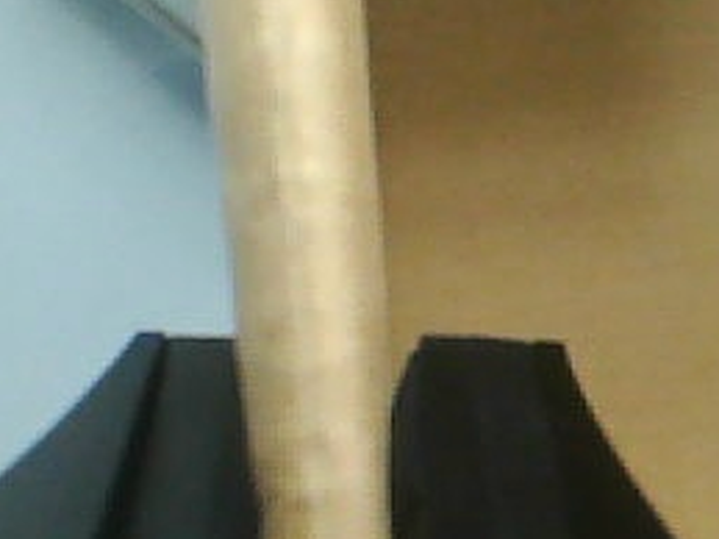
**the depth at the brown cardboard box at pixel (653, 90)? Roughly is fine. Tell me briefly.**
Close to 314 millimetres.

**Is the distance from the camera to pixel (576, 448) smaller than the distance from the camera to pixel (664, 9)? (Y/N)**
Y

**Guess how far pixel (276, 259) is from the lens. Roughly is fine. Tell me briefly.**
About 97 millimetres from the camera.

**The brown cardboard box at pixel (653, 90) from pixel (576, 448), distance? Roughly is fine. Tell me briefly.**
That's roughly 225 millimetres.

